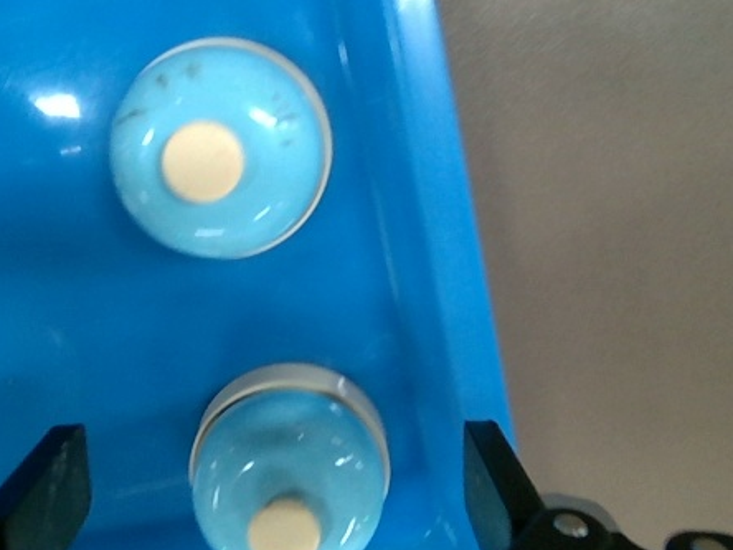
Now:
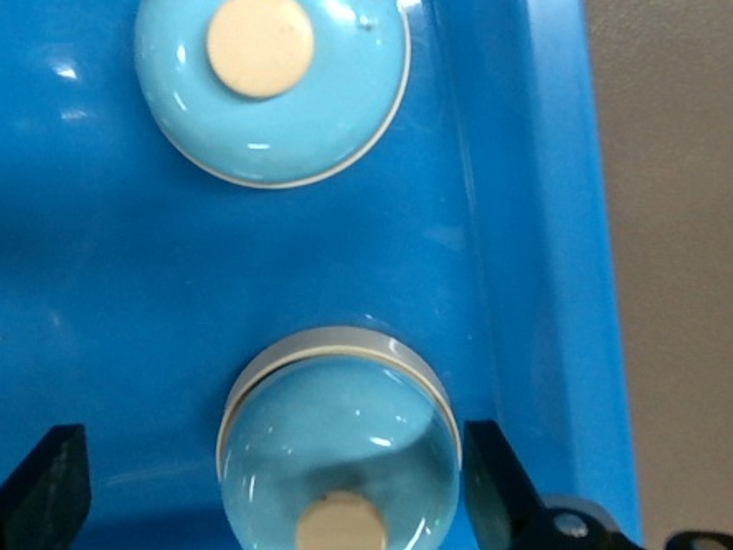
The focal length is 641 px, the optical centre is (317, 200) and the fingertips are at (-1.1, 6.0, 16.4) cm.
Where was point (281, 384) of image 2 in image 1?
[241, 412]
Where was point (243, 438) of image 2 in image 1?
[210, 457]
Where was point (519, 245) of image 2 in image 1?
[422, 298]
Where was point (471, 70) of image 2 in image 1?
[381, 157]
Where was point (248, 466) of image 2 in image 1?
[214, 479]
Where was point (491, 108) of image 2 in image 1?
[396, 189]
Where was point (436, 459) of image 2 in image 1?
[363, 471]
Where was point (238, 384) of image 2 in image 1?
[207, 412]
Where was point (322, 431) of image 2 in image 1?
[272, 450]
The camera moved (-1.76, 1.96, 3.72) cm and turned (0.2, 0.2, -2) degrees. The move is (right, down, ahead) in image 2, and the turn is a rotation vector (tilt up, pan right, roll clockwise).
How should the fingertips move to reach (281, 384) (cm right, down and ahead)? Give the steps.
In image 1: (241, 412)
Lens distortion: small
With the camera's turn undone = (241, 412) rotated by (-0.2, -0.2, 2) degrees = (231, 412)
Shift in x = 231 - 281 = -50 px
Pixels from centre = 231 - 317 = -86 px
Depth = (focal length · move right - pixels from centre · move ahead) / shift = (641 · (-1.76) - (-86) · 3.72) / (-50) = (-1128.16 - (-319.92)) / (-50) = -808.24 / (-50) = 16.2 cm
Right of the camera = (x - centre x) · depth / focal length = (281 - 317) · 16.2 / 641 = -0.9 cm
Down from the camera = (y - centre y) · depth / focal length = (384 - 200) · 16.2 / 641 = 4.7 cm
From the fingertips = (right, down, depth) - fingertips = (-0.9, 4.7, 16.2) - (-1.1, 6.0, 16.4) = (0.2, -1.3, -0.2) cm
Between the fingers? maybe
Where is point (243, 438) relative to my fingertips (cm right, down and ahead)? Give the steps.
In image 1: (210, 457)
Lens distortion: small
With the camera's turn undone = (210, 457) rotated by (-0.2, -0.2, 2) degrees = (199, 456)
Shift in x = 199 - 243 = -44 px
Pixels from centre = 199 - 317 = -118 px
Depth = (focal length · move right - pixels from centre · move ahead) / shift = (641 · (-1.76) - (-118) · 3.72) / (-44) = (-1128.16 - (-438.96)) / (-44) = -689.2 / (-44) = 15.7 cm
Right of the camera = (x - centre x) · depth / focal length = (243 - 317) · 15.7 / 641 = -1.8 cm
Down from the camera = (y - centre y) · depth / focal length = (438 - 200) · 15.7 / 641 = 5.8 cm
From the fingertips = (right, down, depth) - fingertips = (-1.8, 5.8, 15.7) - (-1.1, 6.0, 16.4) = (-0.7, -0.2, -0.7) cm
Between the fingers? yes
